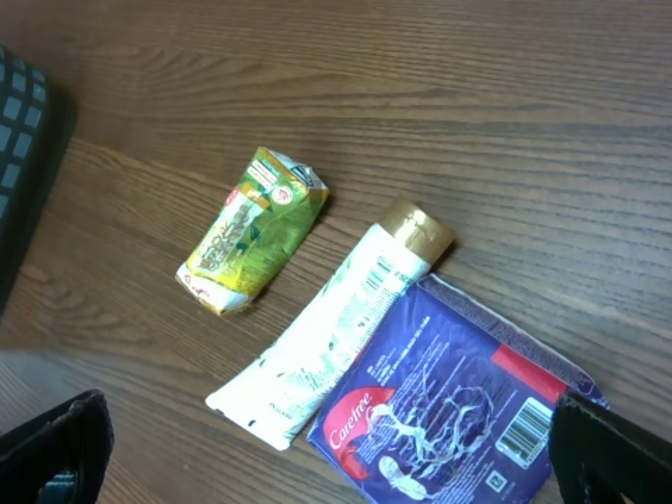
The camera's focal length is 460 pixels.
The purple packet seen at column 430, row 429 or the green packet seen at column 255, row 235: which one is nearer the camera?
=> the purple packet
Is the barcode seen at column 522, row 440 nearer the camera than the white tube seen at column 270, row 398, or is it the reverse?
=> the barcode
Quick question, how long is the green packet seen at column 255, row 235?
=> roughly 13.1 cm
